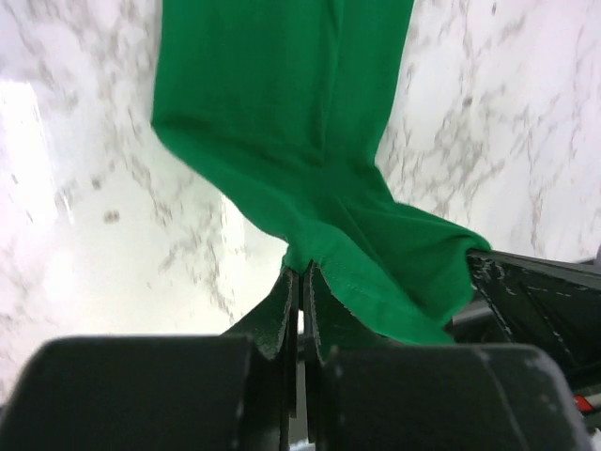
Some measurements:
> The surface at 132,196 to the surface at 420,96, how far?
~10.3 in.
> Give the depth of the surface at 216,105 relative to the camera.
~10.2 in.
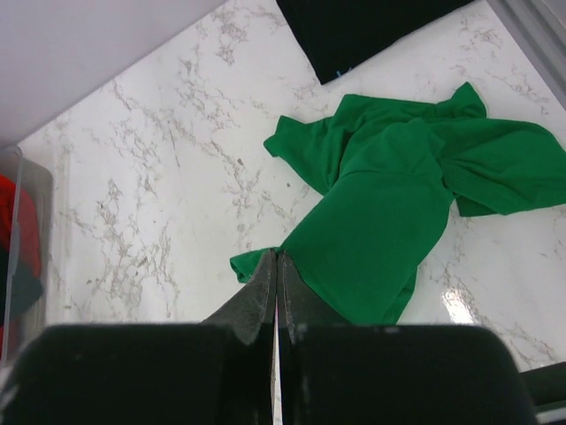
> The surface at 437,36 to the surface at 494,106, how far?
~5.1 in.
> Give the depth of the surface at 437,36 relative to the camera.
~18.5 in.
